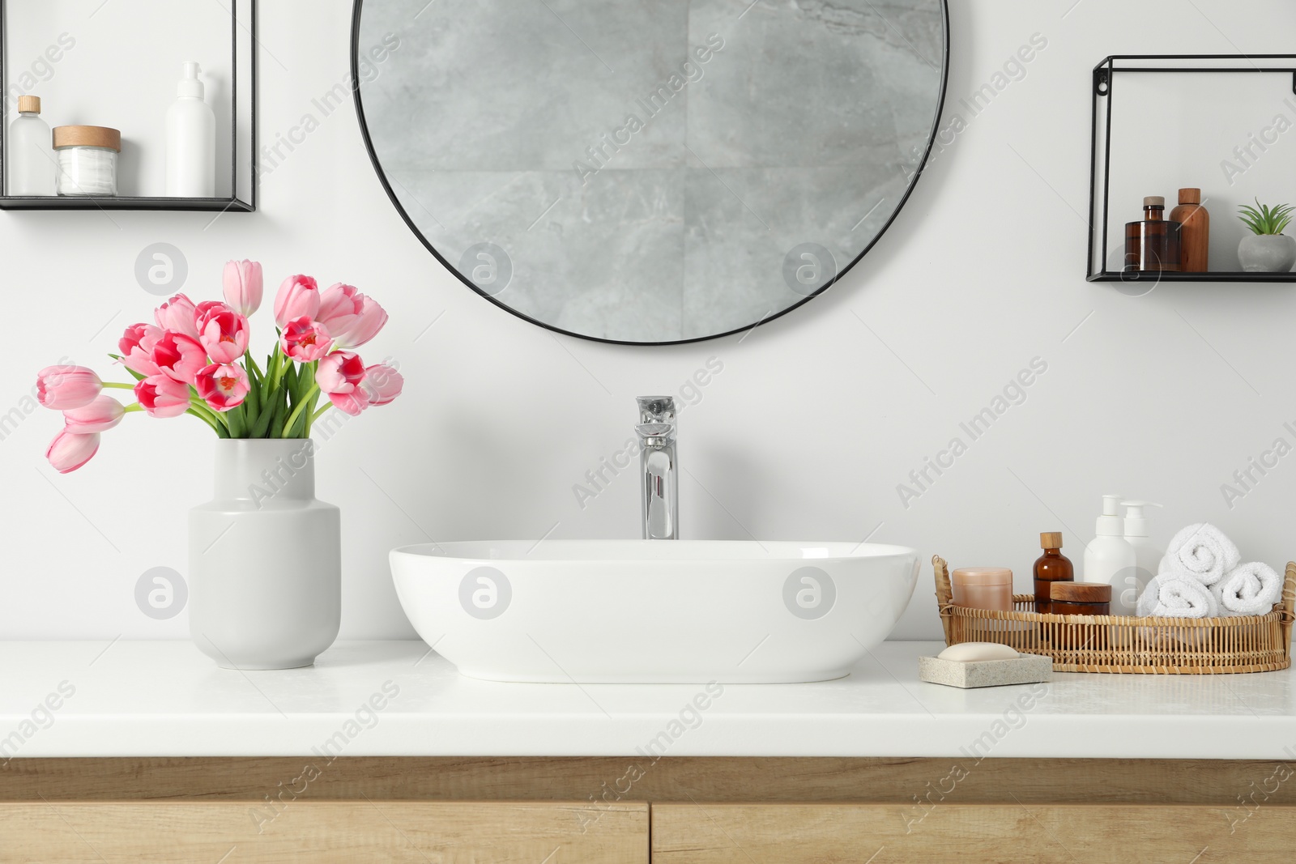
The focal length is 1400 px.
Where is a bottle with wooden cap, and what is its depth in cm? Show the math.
Pixel: (1192, 231)
Edges: (1189, 189), (1195, 272)
Apparent span = sqrt((1195 - 1189)^2 + (272 - 189)^2) = 83 px
Actual span: about 9.0 cm
Distance from the camera = focal length * actual span / apparent span = 1400 * 9.0 / 83 = 151.8 cm
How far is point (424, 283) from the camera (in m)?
1.58
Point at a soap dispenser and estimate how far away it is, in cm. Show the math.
Pixel: (191, 140)
Edges: (189, 61), (191, 197)
Apparent span = sqrt((191 - 189)^2 + (197 - 61)^2) = 136 px
Actual span: about 14.9 cm
Distance from the camera = focal length * actual span / apparent span = 1400 * 14.9 / 136 = 153.4 cm
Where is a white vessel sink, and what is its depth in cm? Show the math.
Pixel: (652, 606)
Edges: (403, 606), (901, 606)
Apparent span = 901 - 403 = 498 px
Actual span: about 43.6 cm
Distance from the camera = focal length * actual span / apparent span = 1400 * 43.6 / 498 = 122.6 cm
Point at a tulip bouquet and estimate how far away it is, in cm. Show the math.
Pixel: (226, 367)
Edges: (42, 403), (381, 328)
Apparent span = sqrt((381 - 42)^2 + (403 - 328)^2) = 347 px
Actual span: about 33.1 cm
Distance from the camera = focal length * actual span / apparent span = 1400 * 33.1 / 347 = 133.5 cm
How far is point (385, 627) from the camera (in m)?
1.56
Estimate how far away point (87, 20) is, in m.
1.58
